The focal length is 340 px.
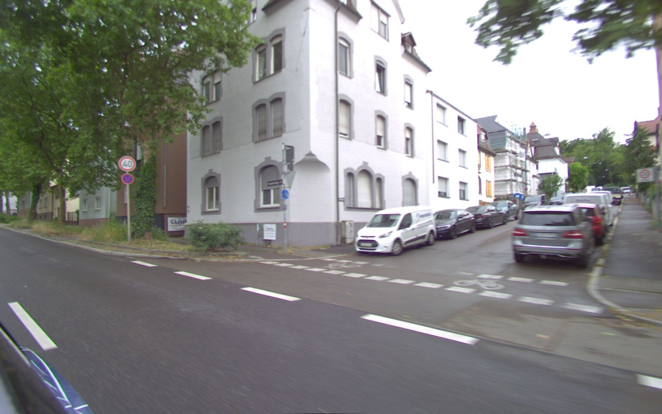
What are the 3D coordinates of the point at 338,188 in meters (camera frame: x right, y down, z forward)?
(0.62, -0.82, 16.91)

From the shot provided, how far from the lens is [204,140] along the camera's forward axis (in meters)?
22.3

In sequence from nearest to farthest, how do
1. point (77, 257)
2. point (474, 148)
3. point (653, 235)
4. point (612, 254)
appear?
point (612, 254), point (77, 257), point (653, 235), point (474, 148)

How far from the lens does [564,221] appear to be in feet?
31.5

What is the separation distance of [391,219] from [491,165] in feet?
117

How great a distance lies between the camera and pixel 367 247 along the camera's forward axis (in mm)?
13465

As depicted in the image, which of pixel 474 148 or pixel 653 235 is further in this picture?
pixel 474 148

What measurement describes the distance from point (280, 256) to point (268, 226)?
4249mm

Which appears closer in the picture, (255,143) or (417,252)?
(417,252)

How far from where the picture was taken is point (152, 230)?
1617cm

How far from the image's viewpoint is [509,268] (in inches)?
401

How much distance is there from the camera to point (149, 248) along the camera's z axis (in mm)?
13065

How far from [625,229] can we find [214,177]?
22922mm

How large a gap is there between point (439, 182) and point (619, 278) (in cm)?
1850

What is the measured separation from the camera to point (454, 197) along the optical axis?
1092 inches

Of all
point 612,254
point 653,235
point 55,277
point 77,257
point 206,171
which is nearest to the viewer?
point 55,277

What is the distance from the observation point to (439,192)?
26288 mm

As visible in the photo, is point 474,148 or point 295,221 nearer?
point 295,221

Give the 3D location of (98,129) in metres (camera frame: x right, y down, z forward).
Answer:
(-11.99, -3.91, 18.13)

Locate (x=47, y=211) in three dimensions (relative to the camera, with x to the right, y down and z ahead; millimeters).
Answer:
(-42645, 819, 52626)

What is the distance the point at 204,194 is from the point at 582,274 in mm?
19547

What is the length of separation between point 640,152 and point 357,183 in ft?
199

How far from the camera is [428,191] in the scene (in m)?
24.5
